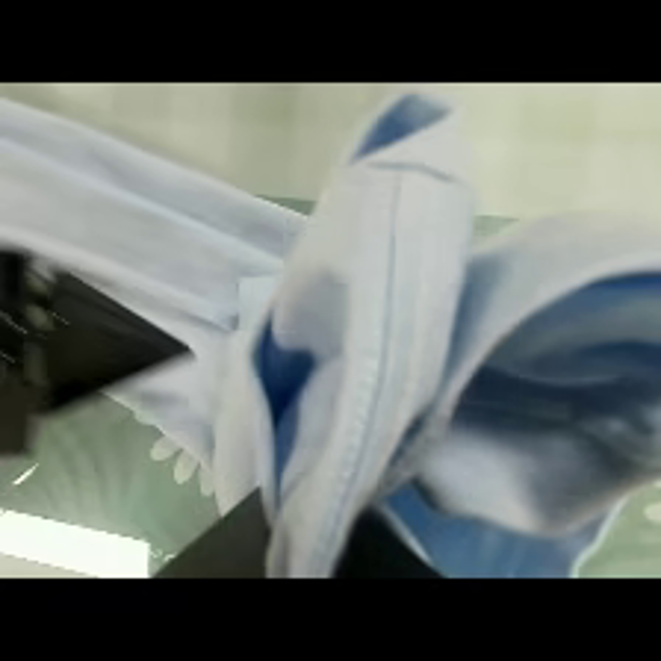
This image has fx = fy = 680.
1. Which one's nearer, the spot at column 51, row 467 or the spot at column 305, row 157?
The spot at column 305, row 157 sits closer.
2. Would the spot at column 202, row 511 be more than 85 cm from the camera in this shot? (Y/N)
N.
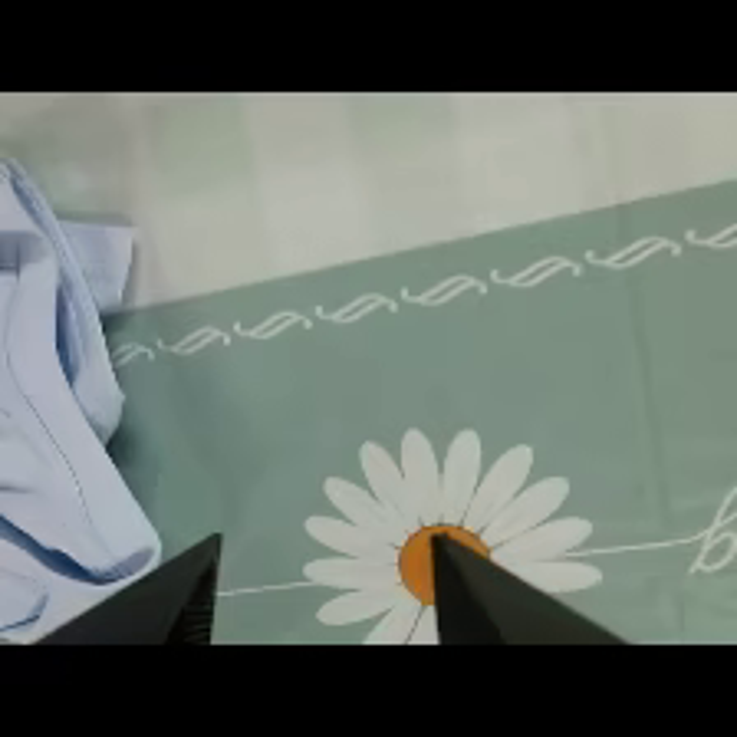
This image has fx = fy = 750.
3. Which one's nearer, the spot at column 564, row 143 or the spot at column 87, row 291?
The spot at column 564, row 143 sits closer.
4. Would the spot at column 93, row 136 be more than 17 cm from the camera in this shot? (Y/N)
Y.
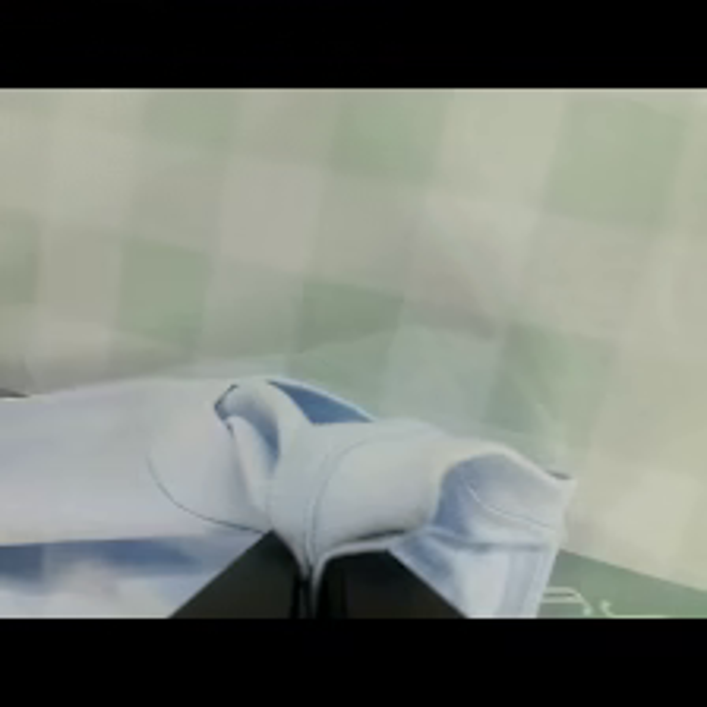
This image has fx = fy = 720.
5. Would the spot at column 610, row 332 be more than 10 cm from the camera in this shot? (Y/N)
Y.
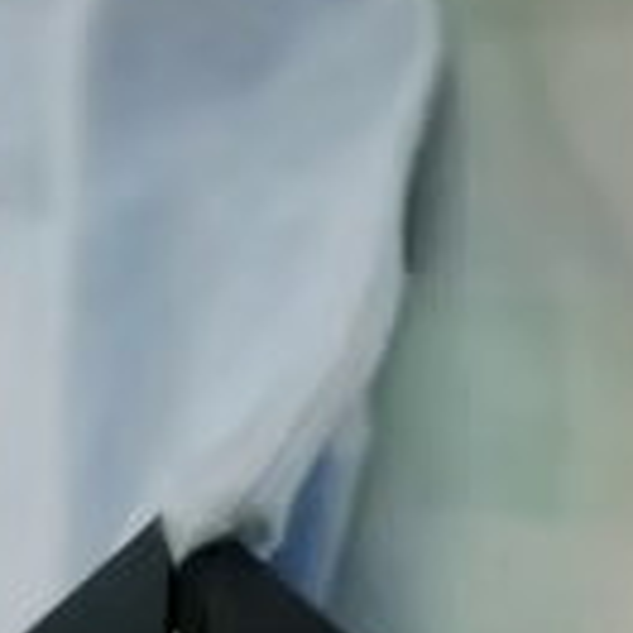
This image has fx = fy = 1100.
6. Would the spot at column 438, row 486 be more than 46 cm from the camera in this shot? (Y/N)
N.
